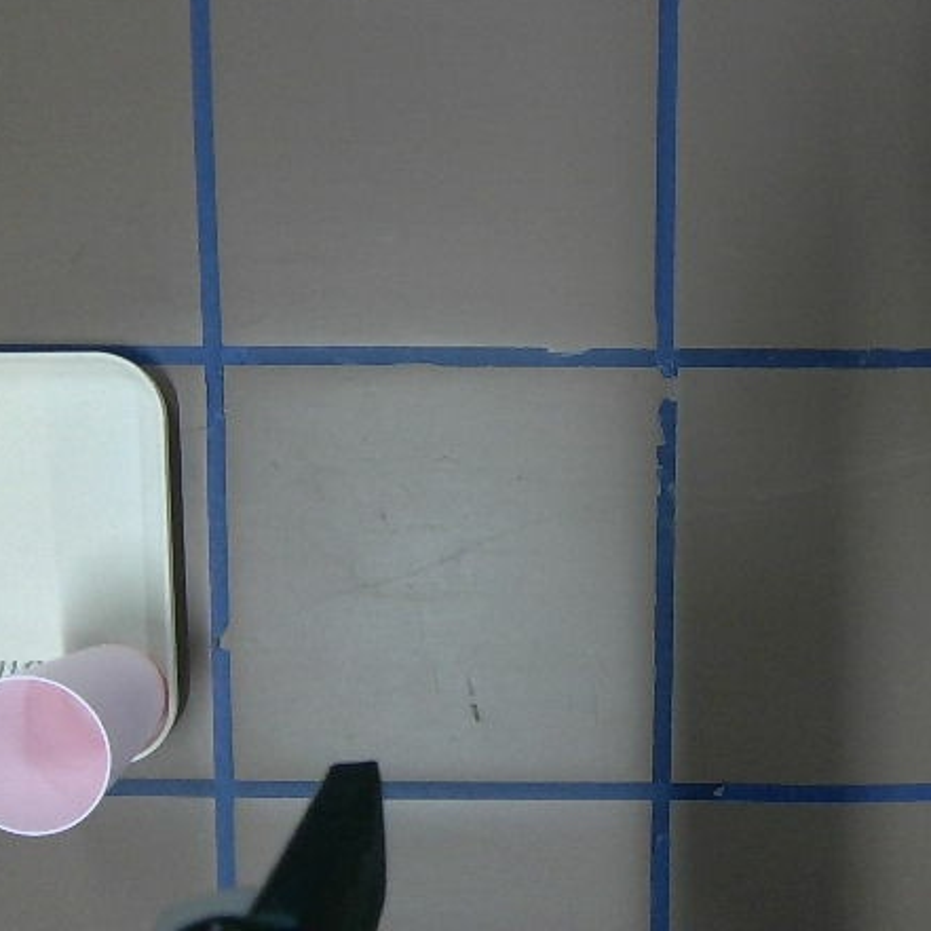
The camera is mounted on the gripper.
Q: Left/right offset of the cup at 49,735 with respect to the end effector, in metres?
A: 0.290 metres to the left, more or less.
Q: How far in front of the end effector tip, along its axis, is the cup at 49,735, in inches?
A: Roughly 12.3 inches.
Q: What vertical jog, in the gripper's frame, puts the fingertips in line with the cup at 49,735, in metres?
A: Move the gripper 0.132 metres down.
